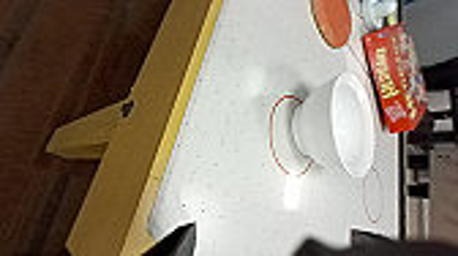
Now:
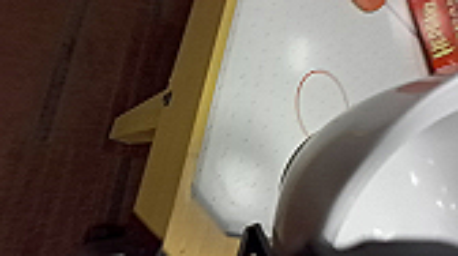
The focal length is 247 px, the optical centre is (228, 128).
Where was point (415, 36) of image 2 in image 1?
[368, 77]
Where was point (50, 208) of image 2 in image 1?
out of view
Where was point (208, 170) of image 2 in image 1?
[172, 196]
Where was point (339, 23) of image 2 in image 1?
[310, 54]
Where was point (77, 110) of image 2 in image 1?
[8, 115]
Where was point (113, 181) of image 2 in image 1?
[42, 202]
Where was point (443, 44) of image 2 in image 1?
[390, 87]
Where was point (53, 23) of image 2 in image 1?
out of view
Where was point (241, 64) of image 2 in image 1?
[217, 78]
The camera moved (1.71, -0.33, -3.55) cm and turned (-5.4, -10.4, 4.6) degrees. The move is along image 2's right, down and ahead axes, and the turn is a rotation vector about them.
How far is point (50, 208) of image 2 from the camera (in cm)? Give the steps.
Same point in image 1: out of view, so can't triangulate
Depth by eye ≈ 83.6 cm
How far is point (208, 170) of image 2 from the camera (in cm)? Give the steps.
Same point in image 1: (172, 196)
Lens distortion: small
With the camera's turn undone = (172, 196) rotated by (5.4, 10.4, -4.6) degrees = (223, 173)
Parallax in x = 223 - 208 = 15 px
Pixels from centre = 223 - 228 = -5 px
Depth = (focal length × move right - pixels from centre × move ahead) / parallax = (247 × 1.71 - (-5) × (-3.55)) / 15 = (422.37 - 17.75) / 15 = 404.62 / 15 = 27.0 cm
